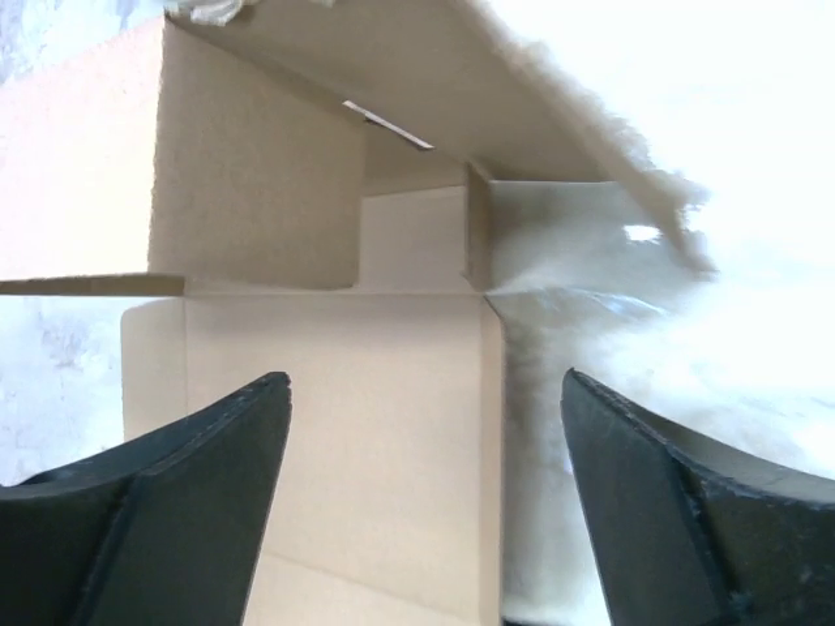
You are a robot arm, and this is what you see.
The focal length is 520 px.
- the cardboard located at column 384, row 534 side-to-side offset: Left 1.0 inches.
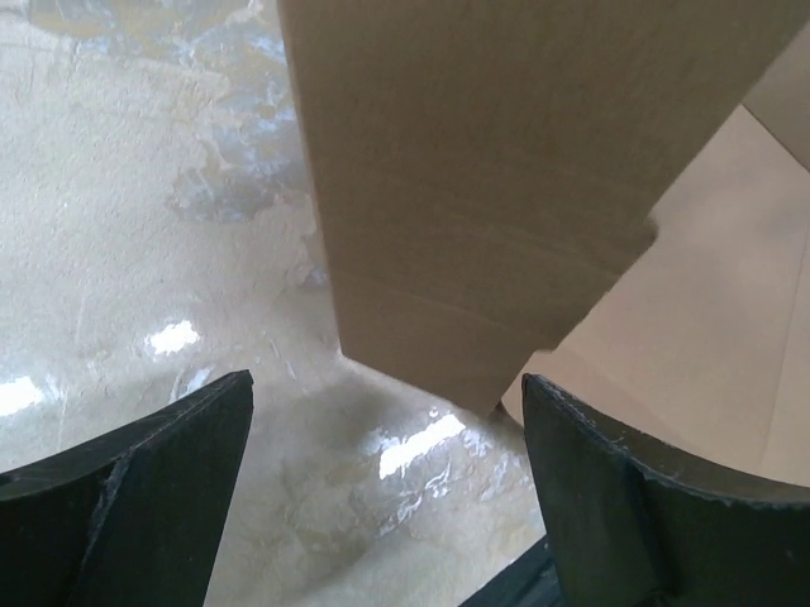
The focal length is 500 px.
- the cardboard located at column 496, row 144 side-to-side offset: Right 0.8 inches.
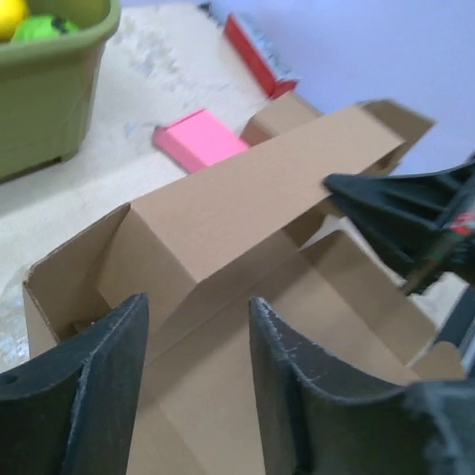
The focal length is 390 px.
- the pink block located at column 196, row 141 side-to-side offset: Left 0.7 inches.
